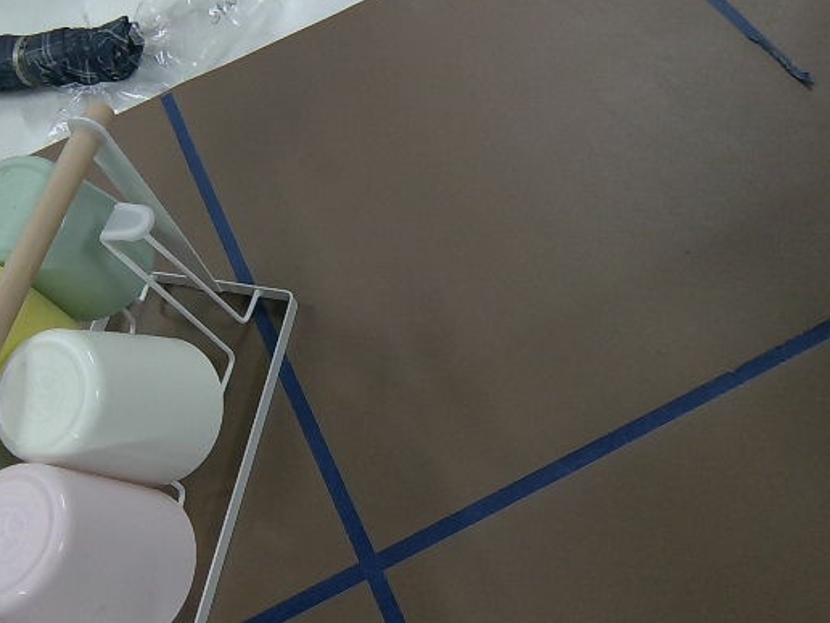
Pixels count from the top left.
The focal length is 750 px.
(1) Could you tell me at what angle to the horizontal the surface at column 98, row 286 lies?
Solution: 87°
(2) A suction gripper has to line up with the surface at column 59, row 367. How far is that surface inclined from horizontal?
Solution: 17°
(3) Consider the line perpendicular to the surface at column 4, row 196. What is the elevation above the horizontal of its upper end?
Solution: 81°
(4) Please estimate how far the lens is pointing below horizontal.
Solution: 64°
